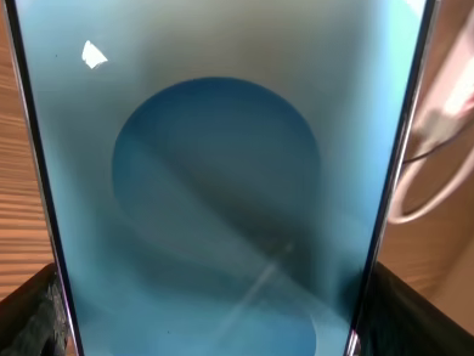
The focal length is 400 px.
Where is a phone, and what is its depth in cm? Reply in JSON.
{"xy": [219, 41], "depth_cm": 6.6}
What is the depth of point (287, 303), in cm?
8.8
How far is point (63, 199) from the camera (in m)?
0.076
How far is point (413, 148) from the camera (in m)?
0.437
